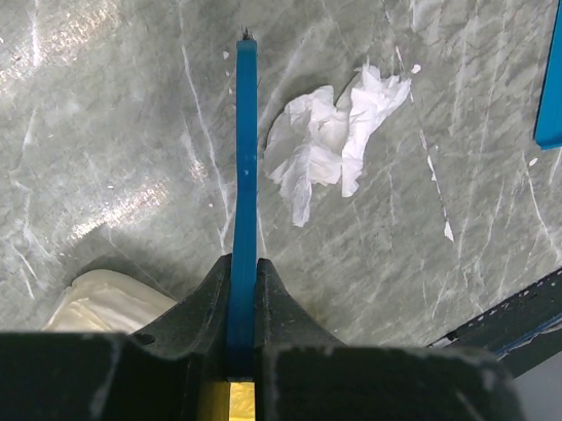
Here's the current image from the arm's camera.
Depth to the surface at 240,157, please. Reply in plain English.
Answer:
The surface at 240,157 sits about 0.15m away.
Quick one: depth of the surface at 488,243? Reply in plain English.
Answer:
About 0.36m from the camera.
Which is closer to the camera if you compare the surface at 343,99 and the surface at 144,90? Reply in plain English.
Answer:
The surface at 144,90, I think.
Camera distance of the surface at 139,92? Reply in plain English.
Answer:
Maybe 0.23m.
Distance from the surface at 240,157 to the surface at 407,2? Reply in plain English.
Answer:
About 0.18m, straight-line.
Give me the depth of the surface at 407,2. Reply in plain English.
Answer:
Around 0.25m.
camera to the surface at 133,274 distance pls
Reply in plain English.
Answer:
The surface at 133,274 sits about 0.27m away.
